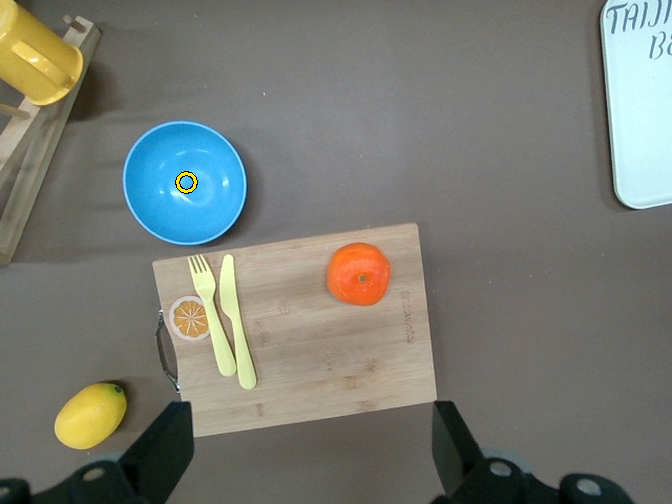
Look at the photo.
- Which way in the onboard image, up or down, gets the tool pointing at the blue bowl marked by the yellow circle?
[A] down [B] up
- B
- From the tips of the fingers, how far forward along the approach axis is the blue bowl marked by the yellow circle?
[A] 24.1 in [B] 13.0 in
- B
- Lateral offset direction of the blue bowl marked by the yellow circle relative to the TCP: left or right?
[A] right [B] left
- B
